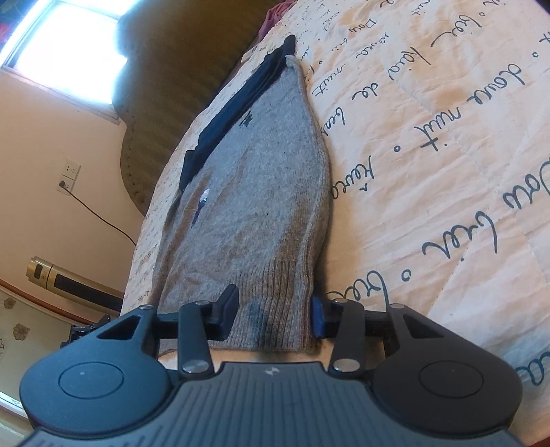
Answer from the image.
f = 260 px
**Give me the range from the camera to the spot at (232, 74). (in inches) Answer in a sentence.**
Seen from the camera, the spot at (232, 74) lies at a depth of 45.6 in.

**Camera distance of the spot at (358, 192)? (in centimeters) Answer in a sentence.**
The distance from the camera to the spot at (358, 192) is 13.9 cm.

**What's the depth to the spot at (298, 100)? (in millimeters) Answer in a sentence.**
Relative to the camera, the spot at (298, 100) sits at a depth of 243 mm.

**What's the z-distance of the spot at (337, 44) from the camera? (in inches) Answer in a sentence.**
Looking through the camera, the spot at (337, 44) is about 9.3 in away.

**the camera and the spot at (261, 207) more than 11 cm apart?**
yes

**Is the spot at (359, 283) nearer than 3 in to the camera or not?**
no

